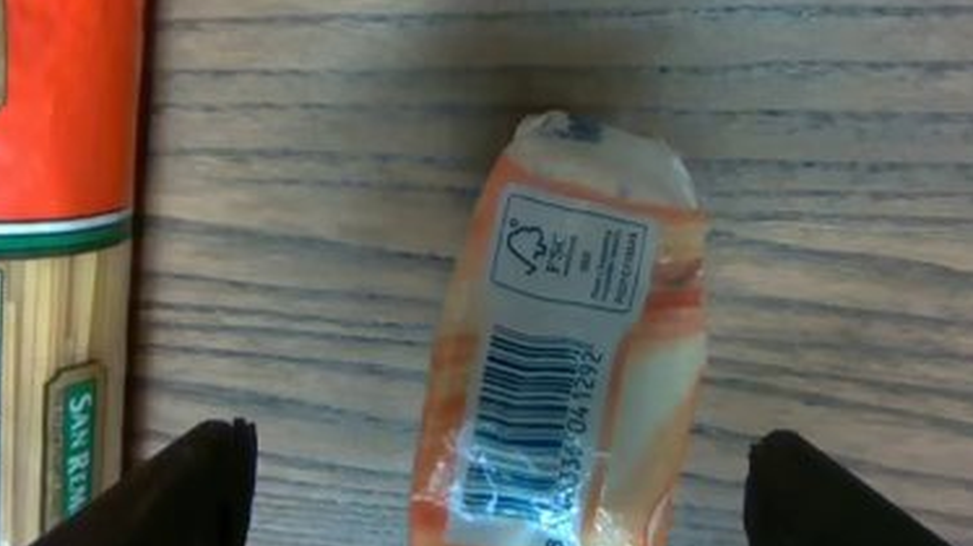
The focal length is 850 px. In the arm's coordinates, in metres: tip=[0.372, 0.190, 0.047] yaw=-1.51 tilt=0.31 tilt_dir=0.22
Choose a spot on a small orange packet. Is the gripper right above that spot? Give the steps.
Small orange packet: at (560, 380)
Where the gripper would land: (498, 466)
Error right in the picture ≈ 0.007 m
Error up in the picture ≈ 0.011 m
Picture right, in the arm's axes = (cos(yaw), sin(yaw)) = (cos(-1.51), sin(-1.51)) = (0.061, -0.998)
Picture up, in the arm's axes = (-sin(yaw), cos(yaw)) = (0.998, 0.061)
Move = error right * picture right + error up * picture up = 0.007 * (0.061, -0.998) + 0.011 * (0.998, 0.061) = (0.011, -0.006) m
Goal = tip + move = (0.372, 0.190) + (0.011, -0.006) = (0.383, 0.184) m
Distance to move = sqrt(0.011^2 + (-0.006)^2) = 0.013 m
Lined up (within 0.02 m)? 0.013 < 0.02, so yes
